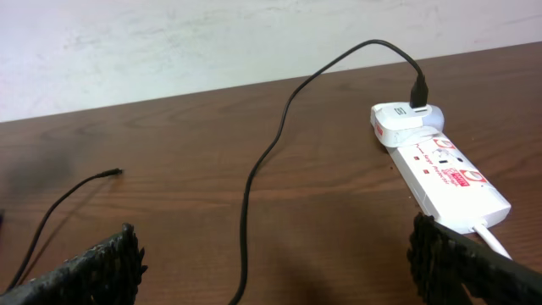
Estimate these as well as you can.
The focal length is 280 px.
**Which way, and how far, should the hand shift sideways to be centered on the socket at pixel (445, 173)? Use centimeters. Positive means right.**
17

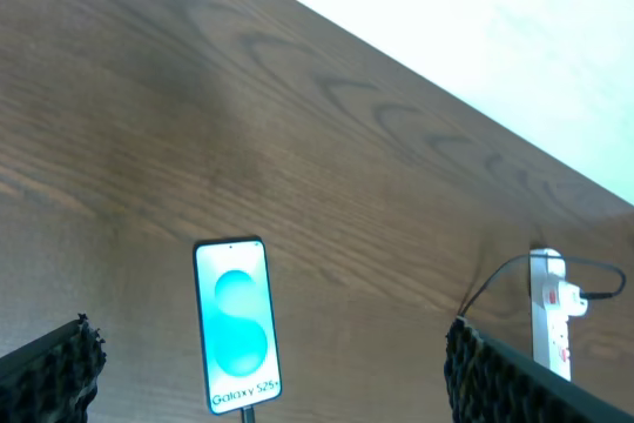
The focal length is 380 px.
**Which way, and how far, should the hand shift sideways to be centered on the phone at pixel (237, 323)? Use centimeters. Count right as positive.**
-4

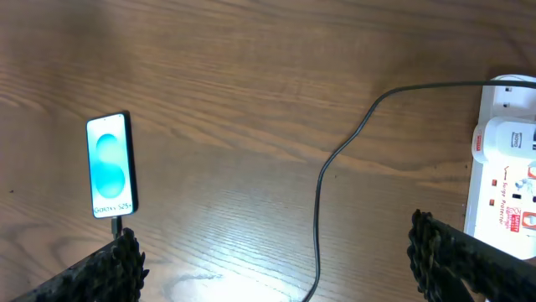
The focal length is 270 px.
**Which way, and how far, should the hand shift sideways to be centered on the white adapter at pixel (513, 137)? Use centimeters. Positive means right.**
25

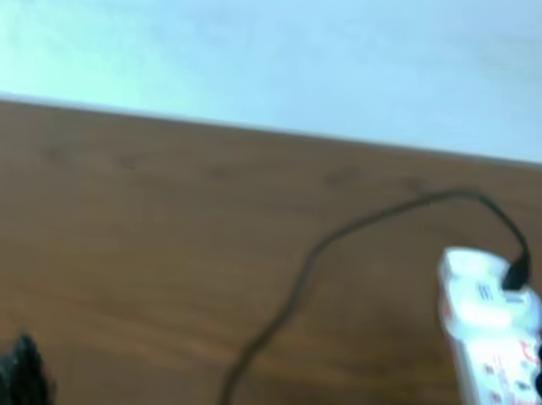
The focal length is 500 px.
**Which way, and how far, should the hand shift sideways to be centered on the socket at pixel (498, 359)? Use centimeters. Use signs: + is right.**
16

